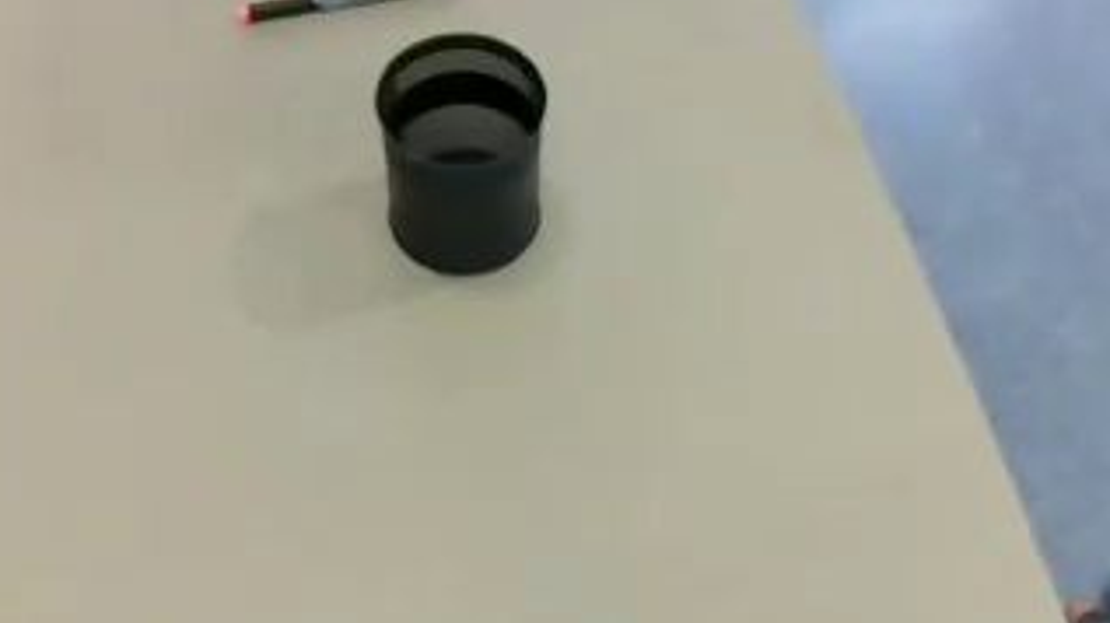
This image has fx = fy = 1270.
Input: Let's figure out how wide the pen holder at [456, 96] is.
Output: Something like 0.071 m.
